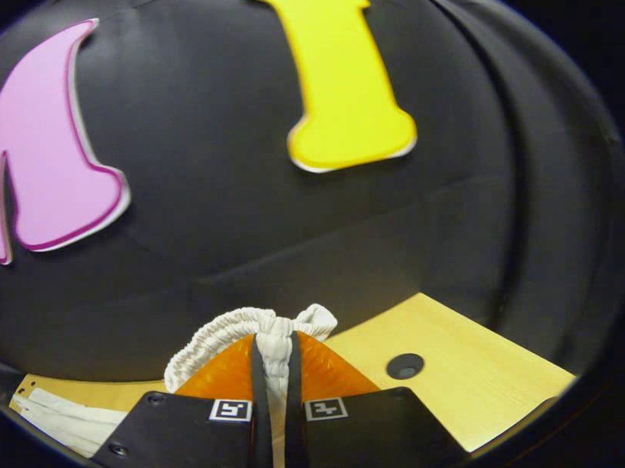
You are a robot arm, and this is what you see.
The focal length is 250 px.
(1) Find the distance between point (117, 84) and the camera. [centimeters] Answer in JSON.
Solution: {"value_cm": 13.6}
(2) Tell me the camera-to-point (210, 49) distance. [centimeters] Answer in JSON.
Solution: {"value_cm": 16.4}
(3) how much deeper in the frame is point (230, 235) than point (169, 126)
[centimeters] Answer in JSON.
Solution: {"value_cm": 8.0}
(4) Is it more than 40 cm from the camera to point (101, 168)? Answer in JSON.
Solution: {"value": false}
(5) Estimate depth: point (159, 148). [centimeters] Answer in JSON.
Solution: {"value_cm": 18.9}
